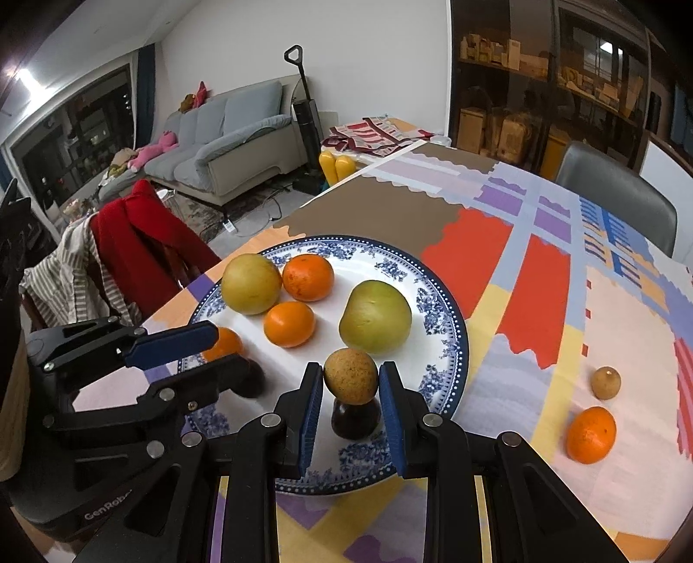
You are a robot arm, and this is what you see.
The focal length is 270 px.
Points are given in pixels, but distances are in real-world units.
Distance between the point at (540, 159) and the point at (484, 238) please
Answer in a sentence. The point at (484, 238) lies at a distance from the point at (540, 159) of about 93.1 centimeters.
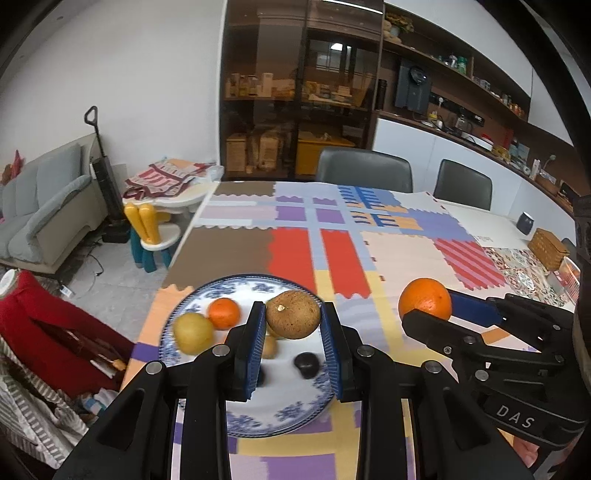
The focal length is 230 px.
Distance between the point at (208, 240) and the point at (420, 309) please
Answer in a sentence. The point at (420, 309) lies at a distance from the point at (208, 240) of about 36.4 centimeters.
